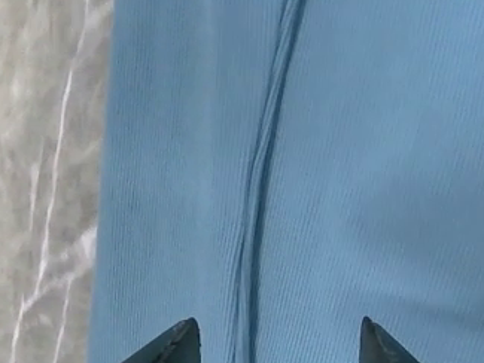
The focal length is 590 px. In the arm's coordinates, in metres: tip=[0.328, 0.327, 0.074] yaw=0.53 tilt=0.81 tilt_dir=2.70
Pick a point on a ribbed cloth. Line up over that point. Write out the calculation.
Ribbed cloth: at (469, 128)
Spot straight below the gripper: (371, 284)
Gap right in the image ≈ 0.029 m
Gap up in the image ≈ 0.052 m
Image right, in the arm's axes = (cos(yaw), sin(yaw)) = (cos(0.53), sin(0.53)) = (0.863, 0.506)
Image up, in the arm's axes = (-sin(yaw), cos(yaw)) = (-0.506, 0.863)
Move = gap right × image right + gap up × image up = 0.029 × (0.863, 0.506) + 0.052 × (-0.506, 0.863) = (-0.001, 0.060) m
Goal = tip + move = (0.328, 0.327) + (-0.001, 0.060) = (0.327, 0.387) m
Distance to move = √((-0.001)² + 0.060²) = 0.060 m
Lined up before moving (within 0.02 m)? 0.060 ≥ 0.02, so no
